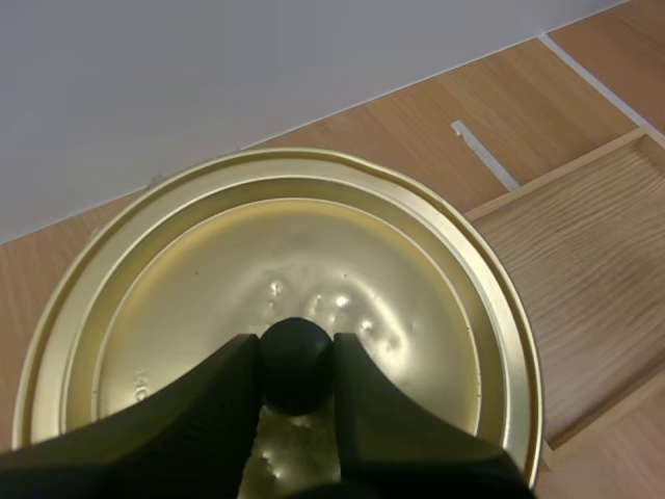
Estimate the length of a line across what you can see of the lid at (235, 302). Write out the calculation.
Actual size ≈ 15.8 cm
Edges: (56, 290), (526, 324)
Size in pixels = √((526 − 56)² + (324 − 290)²) = 471 px
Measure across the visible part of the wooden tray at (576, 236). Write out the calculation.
Actual size ≈ 18.0 cm
Edges: (561, 166), (636, 405)
Size in pixels = √((636 − 561)² + (405 − 166)²) = 250 px
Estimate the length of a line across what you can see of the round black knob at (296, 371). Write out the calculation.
Actual size ≈ 2.8 cm
Edges: (294, 318), (298, 413)
Size in pixels = √((298 − 294)² + (413 − 318)²) = 95 px
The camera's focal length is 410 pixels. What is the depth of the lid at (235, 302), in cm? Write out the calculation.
Depth = focal length × actual size / size in pixels = 410 × 15.8 / 471 = 13.8 cm
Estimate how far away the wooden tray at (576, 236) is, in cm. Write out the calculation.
Depth = focal length × actual size / size in pixels = 410 × 18.0 / 250 = 29.5 cm
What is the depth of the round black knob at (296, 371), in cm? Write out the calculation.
Depth = focal length × actual size / size in pixels = 410 × 2.8 / 95 = 12.1 cm
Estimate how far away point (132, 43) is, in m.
0.221
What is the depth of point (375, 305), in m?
0.144
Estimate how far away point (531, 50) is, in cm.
42.3
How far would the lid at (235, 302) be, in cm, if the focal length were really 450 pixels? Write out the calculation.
Depth = focal length × actual size / size in pixels = 450 × 15.8 / 471 = 15.1 cm
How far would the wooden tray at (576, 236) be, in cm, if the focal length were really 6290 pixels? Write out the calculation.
Depth = focal length × actual size / size in pixels = 6290 × 18.0 / 250 = 452.9 cm
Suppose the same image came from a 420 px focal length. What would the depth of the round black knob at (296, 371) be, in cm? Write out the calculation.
Depth = focal length × actual size / size in pixels = 420 × 2.8 / 95 = 12.4 cm
